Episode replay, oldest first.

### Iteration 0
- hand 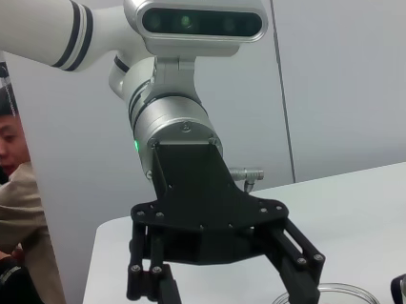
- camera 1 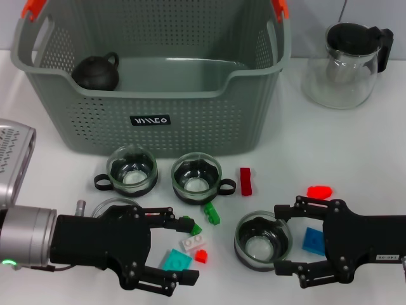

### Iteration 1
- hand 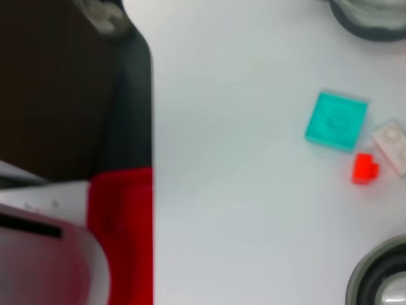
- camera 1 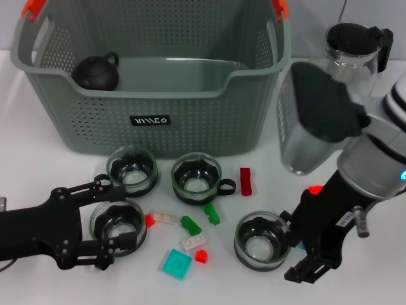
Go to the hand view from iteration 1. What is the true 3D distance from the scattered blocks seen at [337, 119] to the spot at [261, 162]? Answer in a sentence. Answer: The actual distance between the scattered blocks seen at [337, 119] and the spot at [261, 162] is close to 57 millimeters.
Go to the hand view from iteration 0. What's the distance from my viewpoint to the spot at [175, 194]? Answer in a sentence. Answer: The camera depth at the spot at [175, 194] is 362 millimeters.
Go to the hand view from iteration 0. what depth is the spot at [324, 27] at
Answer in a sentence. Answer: From where the picture was taken, the spot at [324, 27] is about 840 millimeters away.
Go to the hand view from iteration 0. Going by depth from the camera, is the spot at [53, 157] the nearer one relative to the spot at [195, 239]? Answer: No.
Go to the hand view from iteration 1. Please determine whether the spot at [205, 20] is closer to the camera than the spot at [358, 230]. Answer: No.
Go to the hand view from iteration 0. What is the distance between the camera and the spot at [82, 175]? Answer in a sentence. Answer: The camera depth at the spot at [82, 175] is 884 millimeters.
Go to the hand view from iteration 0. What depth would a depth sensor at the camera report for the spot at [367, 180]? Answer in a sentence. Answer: Along the camera's viewing axis, the spot at [367, 180] is 771 millimeters out.
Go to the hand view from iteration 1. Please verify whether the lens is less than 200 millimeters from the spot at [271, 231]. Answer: No.
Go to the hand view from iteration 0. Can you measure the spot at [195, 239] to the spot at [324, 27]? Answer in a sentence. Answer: As the crow flies, the spot at [195, 239] to the spot at [324, 27] is 579 millimeters.
